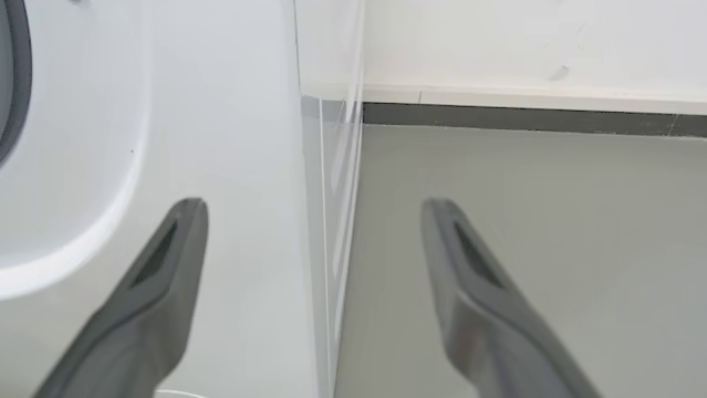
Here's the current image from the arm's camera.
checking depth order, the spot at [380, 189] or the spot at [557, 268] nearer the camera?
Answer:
spot at [557, 268]
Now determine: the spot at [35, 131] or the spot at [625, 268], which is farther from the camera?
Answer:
spot at [625, 268]
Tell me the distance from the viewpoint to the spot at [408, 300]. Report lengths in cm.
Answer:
67.8
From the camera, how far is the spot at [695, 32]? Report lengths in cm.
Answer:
79.9
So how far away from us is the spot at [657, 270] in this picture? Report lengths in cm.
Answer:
71.6
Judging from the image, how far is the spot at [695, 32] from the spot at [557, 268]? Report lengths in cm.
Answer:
40.2
